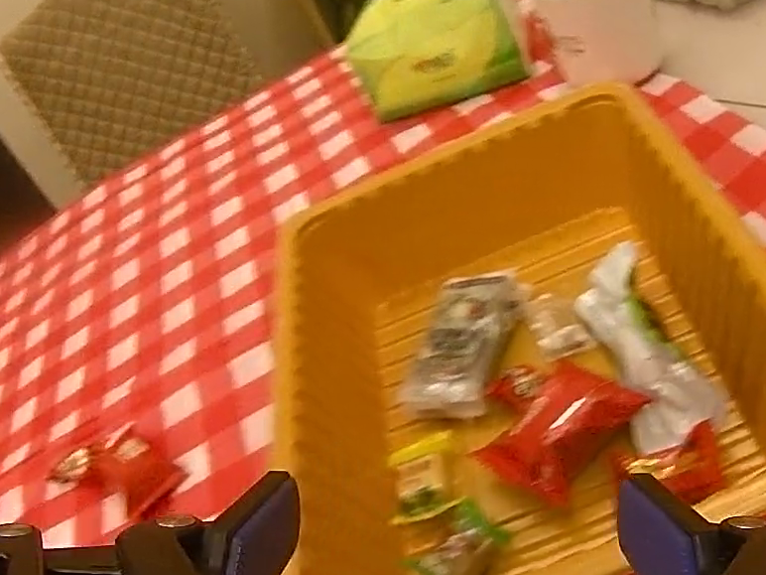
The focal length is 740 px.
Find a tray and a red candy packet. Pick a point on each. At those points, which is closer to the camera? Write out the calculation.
Tray: pixel (546, 189), depth ≈ 41.8 cm
Red candy packet: pixel (578, 408), depth ≈ 29.6 cm
Comparison: 29.6 < 41.8
Closer: red candy packet
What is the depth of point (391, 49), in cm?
55.9
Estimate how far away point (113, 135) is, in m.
1.292
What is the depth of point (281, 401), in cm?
31.8
